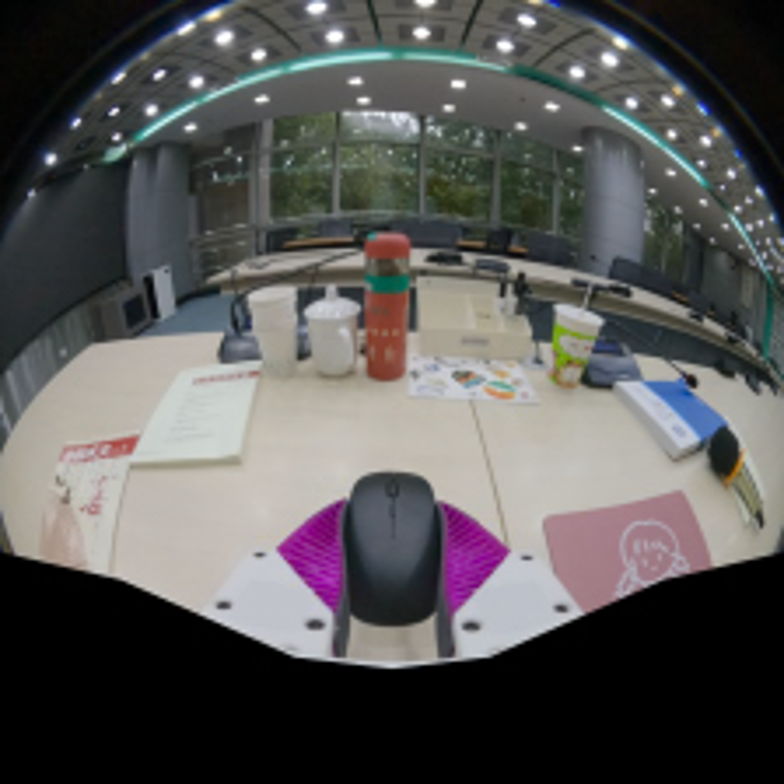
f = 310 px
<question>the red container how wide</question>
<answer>62 millimeters</answer>
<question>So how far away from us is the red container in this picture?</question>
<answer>398 millimeters</answer>
